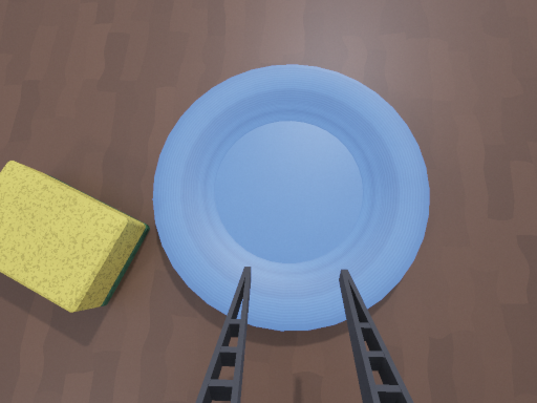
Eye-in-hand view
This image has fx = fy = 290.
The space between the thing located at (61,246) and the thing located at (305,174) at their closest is 1.0 centimeters.
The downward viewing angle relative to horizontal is 76 degrees.
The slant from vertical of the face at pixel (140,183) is 90 degrees.
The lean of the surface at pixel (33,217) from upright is 90 degrees.
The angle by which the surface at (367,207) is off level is 23 degrees.
